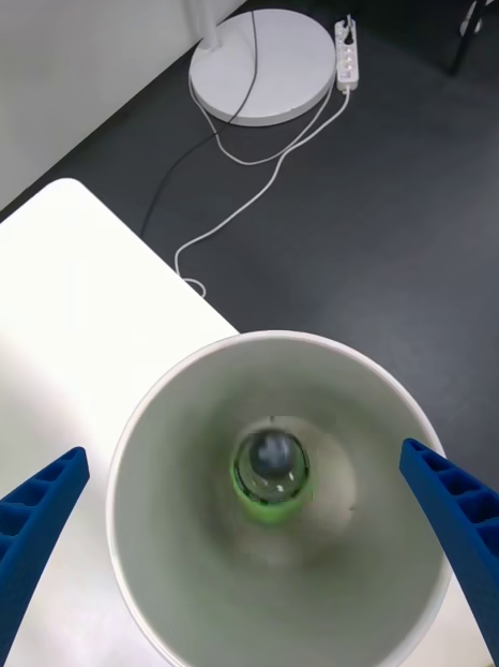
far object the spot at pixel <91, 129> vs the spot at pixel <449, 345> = the spot at pixel <91, 129>
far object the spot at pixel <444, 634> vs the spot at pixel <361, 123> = the spot at pixel <361, 123>
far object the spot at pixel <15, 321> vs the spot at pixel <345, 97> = the spot at pixel <345, 97>
